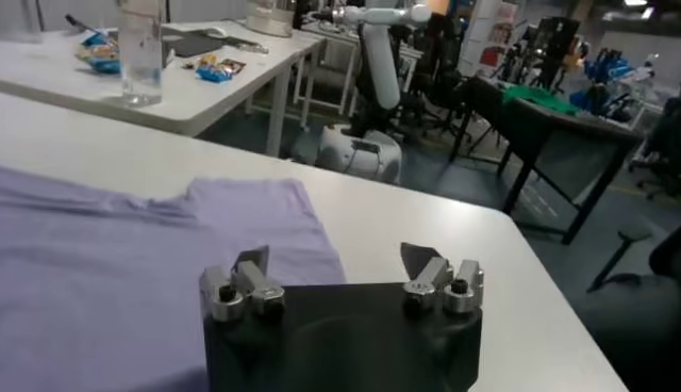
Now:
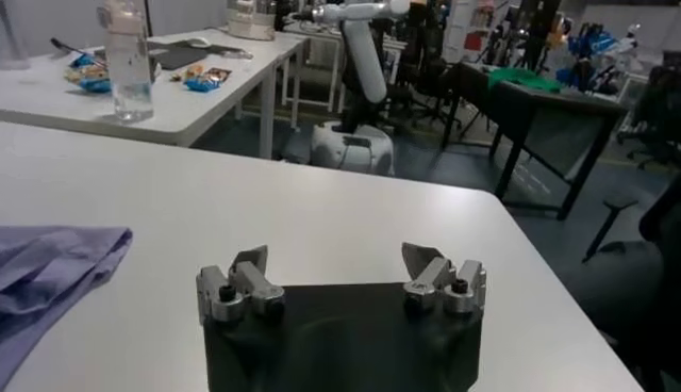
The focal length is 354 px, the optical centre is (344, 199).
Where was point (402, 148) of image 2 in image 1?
[410, 157]
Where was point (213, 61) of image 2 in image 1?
[228, 52]
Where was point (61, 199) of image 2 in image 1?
[53, 180]
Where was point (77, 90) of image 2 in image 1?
[86, 68]
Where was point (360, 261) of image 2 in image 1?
[364, 275]
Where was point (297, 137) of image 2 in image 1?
[305, 137]
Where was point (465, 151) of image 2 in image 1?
[473, 166]
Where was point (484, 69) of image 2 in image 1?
[500, 85]
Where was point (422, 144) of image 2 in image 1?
[431, 155]
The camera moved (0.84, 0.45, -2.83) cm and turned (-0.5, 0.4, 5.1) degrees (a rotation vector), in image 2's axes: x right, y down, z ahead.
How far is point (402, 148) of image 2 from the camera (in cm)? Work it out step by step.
Match in image 1: (410, 157)
Lens distortion: small
Without the rotation = (410, 157) rotated by (0.5, -0.4, -5.1) degrees = (403, 148)
Parallax in x = 403 − 402 = 1 px, too small to triangulate
Depth by eye ≈ 309.9 cm
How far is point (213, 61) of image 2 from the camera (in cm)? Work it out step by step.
Match in image 1: (228, 52)
Lens distortion: small
Without the rotation = (228, 52) rotated by (0.5, -0.4, -5.1) degrees = (212, 59)
Parallax in y = 59 − 61 = -2 px, too small to triangulate
Depth by eye ≈ 132.5 cm
